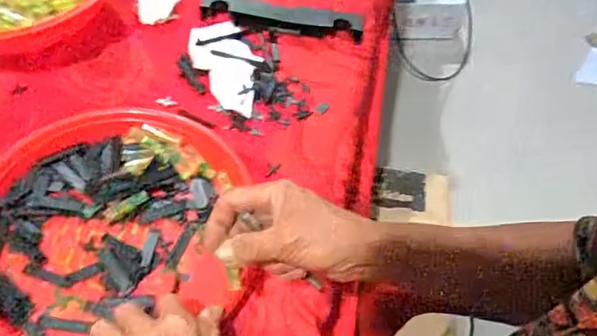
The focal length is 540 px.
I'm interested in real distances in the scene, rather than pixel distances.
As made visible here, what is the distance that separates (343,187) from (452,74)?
0.982 metres

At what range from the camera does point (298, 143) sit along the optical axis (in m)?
0.564

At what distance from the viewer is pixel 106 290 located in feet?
1.439

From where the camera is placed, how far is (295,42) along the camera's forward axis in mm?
643

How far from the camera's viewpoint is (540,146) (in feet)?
5.783

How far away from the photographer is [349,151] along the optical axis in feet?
1.848

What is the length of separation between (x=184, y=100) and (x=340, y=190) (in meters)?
0.195

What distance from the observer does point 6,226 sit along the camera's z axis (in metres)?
0.456

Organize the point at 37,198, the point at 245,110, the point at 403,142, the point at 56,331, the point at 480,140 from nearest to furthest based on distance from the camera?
the point at 56,331
the point at 37,198
the point at 245,110
the point at 403,142
the point at 480,140

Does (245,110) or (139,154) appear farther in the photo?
(245,110)

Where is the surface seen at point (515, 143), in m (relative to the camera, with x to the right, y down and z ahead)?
(0.672, -0.080, 1.725)

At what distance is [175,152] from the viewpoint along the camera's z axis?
1.713ft

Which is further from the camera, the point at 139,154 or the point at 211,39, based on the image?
the point at 211,39

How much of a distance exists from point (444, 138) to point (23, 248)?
123.3cm

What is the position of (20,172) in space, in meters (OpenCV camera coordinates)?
(-0.264, 0.003, 0.490)

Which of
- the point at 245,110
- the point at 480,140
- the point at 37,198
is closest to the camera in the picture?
the point at 37,198

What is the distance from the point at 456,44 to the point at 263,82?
101.1 cm

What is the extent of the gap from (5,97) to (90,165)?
15.4 centimetres

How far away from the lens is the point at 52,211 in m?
0.473

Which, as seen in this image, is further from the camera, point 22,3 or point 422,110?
point 422,110

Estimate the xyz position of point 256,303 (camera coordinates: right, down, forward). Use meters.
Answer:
(-0.036, 0.113, 0.446)

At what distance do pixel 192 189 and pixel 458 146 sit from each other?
4.234 feet

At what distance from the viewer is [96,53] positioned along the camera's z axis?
59.2 cm
